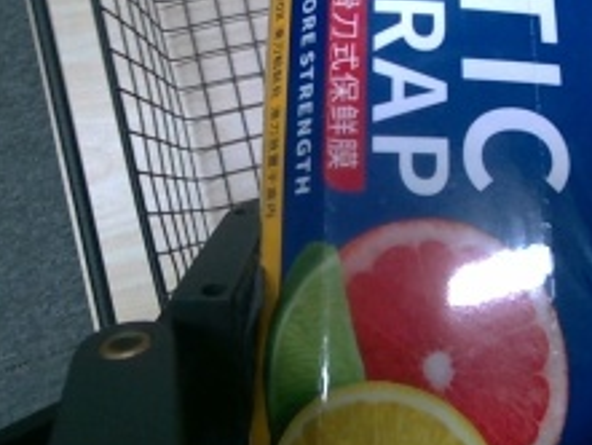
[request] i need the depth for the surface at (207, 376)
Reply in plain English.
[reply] In camera coordinates, the surface at (207, 376) has a depth of 7.4 cm.
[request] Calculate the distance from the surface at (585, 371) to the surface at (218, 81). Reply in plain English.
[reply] The surface at (218, 81) lies at a distance from the surface at (585, 371) of about 21.5 cm.
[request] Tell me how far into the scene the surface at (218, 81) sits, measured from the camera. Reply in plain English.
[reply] From the lens, the surface at (218, 81) is about 25.6 cm away.
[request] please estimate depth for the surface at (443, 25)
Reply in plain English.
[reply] The surface at (443, 25) lies at roughly 7.8 cm from the camera.
